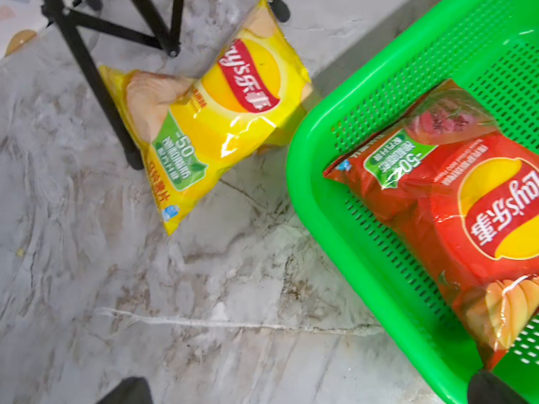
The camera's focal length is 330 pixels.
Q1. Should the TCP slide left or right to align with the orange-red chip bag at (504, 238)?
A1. right

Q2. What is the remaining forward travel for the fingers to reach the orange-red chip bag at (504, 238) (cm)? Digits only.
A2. 14.7

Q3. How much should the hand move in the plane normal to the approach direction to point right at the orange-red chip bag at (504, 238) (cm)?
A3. right 14.8 / down 4.5

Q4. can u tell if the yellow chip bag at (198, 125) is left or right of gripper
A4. left

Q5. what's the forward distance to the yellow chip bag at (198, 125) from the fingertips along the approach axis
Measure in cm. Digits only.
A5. 22.1

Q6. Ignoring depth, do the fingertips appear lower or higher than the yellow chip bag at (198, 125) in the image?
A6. lower

